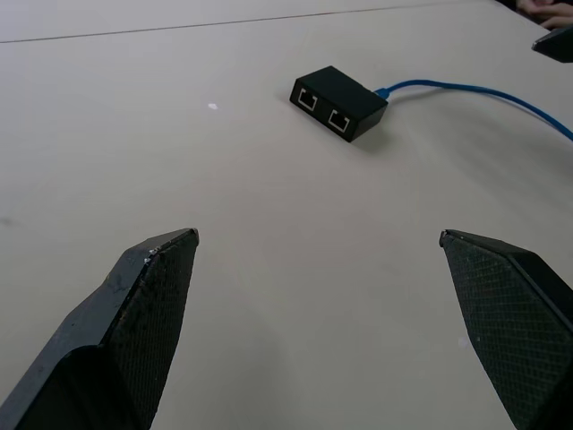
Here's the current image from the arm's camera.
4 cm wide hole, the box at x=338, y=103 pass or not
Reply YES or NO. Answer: NO
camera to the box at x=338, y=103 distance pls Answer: Around 244 mm.
